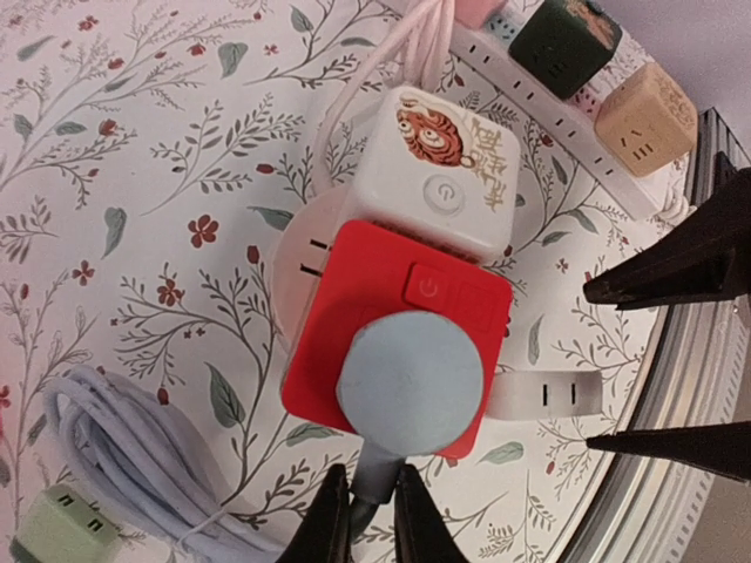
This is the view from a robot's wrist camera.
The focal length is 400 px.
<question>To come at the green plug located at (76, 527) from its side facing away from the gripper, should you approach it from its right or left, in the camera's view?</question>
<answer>Left</answer>
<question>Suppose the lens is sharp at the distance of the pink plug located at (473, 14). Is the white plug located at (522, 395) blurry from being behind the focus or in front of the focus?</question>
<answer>In front of the focus</answer>
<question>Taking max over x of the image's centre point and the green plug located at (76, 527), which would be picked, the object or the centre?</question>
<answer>The centre</answer>
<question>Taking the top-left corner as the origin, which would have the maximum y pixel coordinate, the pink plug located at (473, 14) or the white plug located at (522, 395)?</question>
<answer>The white plug</answer>
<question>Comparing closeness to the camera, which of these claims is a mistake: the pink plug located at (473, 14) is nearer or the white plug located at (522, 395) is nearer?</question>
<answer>The pink plug is nearer</answer>
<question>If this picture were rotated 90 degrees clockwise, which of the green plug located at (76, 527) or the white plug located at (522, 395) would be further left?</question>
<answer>The green plug</answer>
